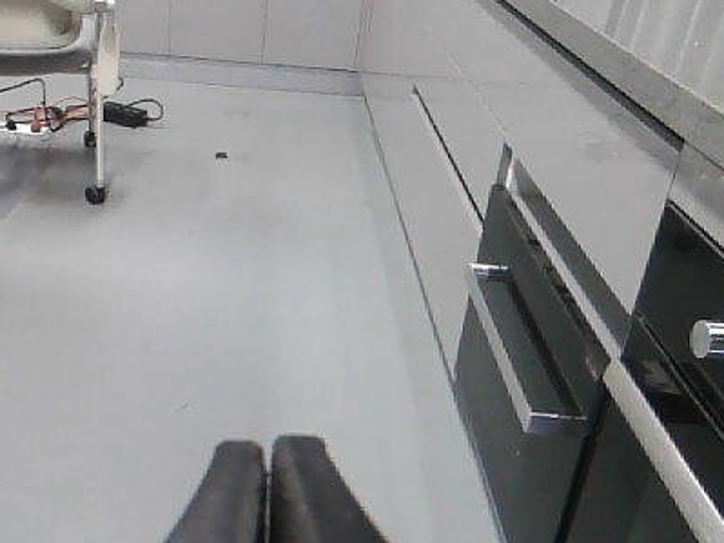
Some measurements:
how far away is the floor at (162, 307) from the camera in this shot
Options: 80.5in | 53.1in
80.5in
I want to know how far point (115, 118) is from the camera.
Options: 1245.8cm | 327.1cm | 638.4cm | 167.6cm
327.1cm
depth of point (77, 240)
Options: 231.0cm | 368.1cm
231.0cm
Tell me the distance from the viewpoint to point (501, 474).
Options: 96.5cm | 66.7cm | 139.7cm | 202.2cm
139.7cm
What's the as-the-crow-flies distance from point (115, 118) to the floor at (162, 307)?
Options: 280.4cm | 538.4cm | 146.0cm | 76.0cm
146.0cm
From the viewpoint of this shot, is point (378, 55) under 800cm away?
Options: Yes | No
Yes
